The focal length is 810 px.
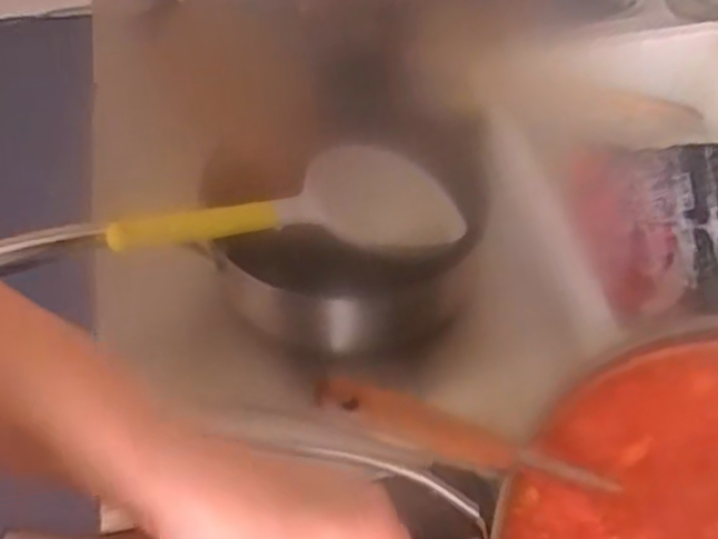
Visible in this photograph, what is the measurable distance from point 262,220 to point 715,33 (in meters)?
0.448

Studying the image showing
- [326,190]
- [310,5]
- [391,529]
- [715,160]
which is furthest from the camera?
[310,5]

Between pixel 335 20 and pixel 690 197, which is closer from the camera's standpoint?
pixel 690 197

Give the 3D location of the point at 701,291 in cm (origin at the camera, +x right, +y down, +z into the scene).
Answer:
(26.9, 1.7, 62.6)

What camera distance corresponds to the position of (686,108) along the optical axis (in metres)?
0.758

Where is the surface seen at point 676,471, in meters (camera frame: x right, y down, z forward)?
(0.191, 0.122, 0.480)

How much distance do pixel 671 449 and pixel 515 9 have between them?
424 mm

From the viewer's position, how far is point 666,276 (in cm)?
63.6

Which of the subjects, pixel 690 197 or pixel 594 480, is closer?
pixel 594 480

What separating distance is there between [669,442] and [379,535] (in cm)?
27.2

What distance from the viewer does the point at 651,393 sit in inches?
19.91

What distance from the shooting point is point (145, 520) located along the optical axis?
0.851 feet

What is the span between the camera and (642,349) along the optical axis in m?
0.523

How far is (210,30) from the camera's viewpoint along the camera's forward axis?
40.63 inches

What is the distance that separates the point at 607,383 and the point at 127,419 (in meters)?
0.348

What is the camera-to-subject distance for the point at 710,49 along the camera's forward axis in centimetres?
72.8

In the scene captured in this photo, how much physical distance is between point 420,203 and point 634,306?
185 millimetres

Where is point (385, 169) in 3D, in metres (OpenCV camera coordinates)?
(0.020, -0.078, 0.630)

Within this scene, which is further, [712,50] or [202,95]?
[202,95]

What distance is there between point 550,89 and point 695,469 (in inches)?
16.14

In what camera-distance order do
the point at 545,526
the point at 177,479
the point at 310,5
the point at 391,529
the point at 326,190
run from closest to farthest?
1. the point at 177,479
2. the point at 391,529
3. the point at 545,526
4. the point at 326,190
5. the point at 310,5

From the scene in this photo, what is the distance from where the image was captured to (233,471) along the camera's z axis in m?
0.250

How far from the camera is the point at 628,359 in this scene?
1.703ft
